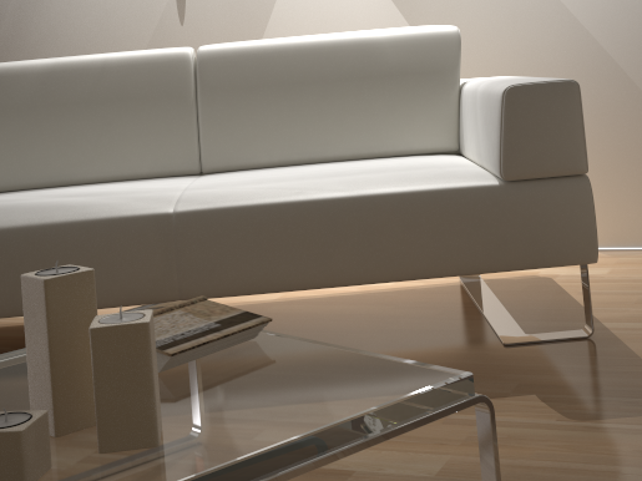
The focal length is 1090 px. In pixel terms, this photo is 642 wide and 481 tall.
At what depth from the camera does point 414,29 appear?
116 inches

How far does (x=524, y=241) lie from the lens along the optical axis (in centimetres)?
233

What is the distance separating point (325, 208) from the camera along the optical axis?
2323 mm

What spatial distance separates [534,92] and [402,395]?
1.09 meters

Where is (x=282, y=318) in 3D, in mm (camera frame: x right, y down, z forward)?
(-101, 197, 2986)

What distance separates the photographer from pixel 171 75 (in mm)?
2928

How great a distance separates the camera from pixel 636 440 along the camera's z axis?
188cm

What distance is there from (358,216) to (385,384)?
925 mm

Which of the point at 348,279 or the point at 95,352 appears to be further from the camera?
the point at 348,279

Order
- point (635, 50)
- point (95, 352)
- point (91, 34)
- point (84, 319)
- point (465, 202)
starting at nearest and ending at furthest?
point (95, 352) < point (84, 319) < point (465, 202) < point (635, 50) < point (91, 34)

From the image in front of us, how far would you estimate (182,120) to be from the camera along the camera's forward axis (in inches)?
115

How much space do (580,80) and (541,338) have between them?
46.7 inches

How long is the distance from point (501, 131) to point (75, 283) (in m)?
1.21

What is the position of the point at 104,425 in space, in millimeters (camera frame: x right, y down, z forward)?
(-237, 196, 1264)

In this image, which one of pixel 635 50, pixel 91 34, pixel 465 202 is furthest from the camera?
pixel 91 34

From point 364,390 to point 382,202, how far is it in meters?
0.95

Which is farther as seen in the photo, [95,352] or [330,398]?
[330,398]

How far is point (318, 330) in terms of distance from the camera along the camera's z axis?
2814mm

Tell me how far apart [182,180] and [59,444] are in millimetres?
1496

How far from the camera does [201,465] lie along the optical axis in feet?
3.96

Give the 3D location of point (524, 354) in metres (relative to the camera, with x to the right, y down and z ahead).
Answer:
(0.43, 0.24, 2.43)

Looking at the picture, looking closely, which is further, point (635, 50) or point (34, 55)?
point (34, 55)

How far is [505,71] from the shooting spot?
3517 mm
